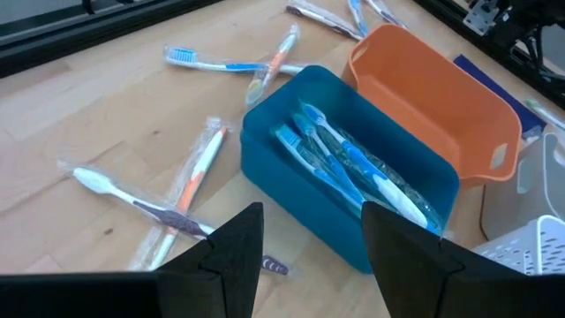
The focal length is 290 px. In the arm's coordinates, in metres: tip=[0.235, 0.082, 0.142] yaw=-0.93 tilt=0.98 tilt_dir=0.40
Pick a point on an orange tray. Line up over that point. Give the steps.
Orange tray: at (428, 95)
Going straight down, the gripper lands at: (237, 283)
Gap right in the picture ≈ 0.229 m
Gap up in the picture ≈ 0.241 m
Picture right, in the arm's axes = (cos(yaw), sin(yaw)) = (cos(-0.93), sin(-0.93)) = (0.598, -0.802)
Picture up, in the arm's axes = (-sin(yaw), cos(yaw)) = (0.802, 0.598)
Move = gap right · picture right + gap up · picture up = 0.229 · (0.598, -0.802) + 0.241 · (0.802, 0.598) = (0.330, -0.040) m
Target = tip + move = (0.235, 0.082) + (0.330, -0.040) = (0.565, 0.042) m
Length of the move = √(0.330² + (-0.040)²) = 0.332 m
Lined up before the move (within 0.02 m)? 0.332 ≥ 0.02, so no
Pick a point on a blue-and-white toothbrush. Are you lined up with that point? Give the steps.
Blue-and-white toothbrush: at (303, 123)
Going straight down, the gripper lands at: (237, 283)
Gap right in the picture ≈ 0.051 m
Gap up in the picture ≈ 0.159 m
Picture right, in the arm's axes = (cos(yaw), sin(yaw)) = (cos(-0.93), sin(-0.93)) = (0.598, -0.802)
Picture up, in the arm's axes = (-sin(yaw), cos(yaw)) = (0.802, 0.598)
Move = gap right · picture right + gap up · picture up = 0.051 · (0.598, -0.802) + 0.159 · (0.802, 0.598) = (0.158, 0.054) m
Target = tip + move = (0.235, 0.082) + (0.158, 0.054) = (0.393, 0.136) m
Length of the move = √(0.158² + 0.054²) = 0.167 m
Lined up (within 0.02 m)? 0.167 ≥ 0.02, so no
